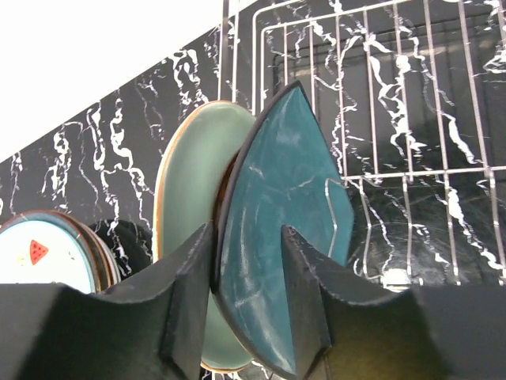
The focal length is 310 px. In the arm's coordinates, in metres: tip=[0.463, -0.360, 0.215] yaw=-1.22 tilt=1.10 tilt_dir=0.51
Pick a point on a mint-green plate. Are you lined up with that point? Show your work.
Mint-green plate: at (204, 144)
Spot straight below the gripper: (305, 248)
Offset right in the picture ≈ -0.037 m
Offset up in the picture ≈ 0.056 m
Picture right, in the arm's axes = (cos(yaw), sin(yaw)) = (cos(-1.22), sin(-1.22)) = (0.344, -0.939)
Picture up, in the arm's axes = (-sin(yaw), cos(yaw)) = (0.939, 0.344)
Move = offset right × picture right + offset up × picture up = -0.037 × (0.344, -0.939) + 0.056 × (0.939, 0.344) = (0.040, 0.054) m
New position = tip + move = (0.463, -0.360) + (0.040, 0.054) = (0.503, -0.306) m
Distance to move = √(0.040² + 0.054²) = 0.067 m
Lined up (within 0.02 m)? 0.067 ≥ 0.02, so no
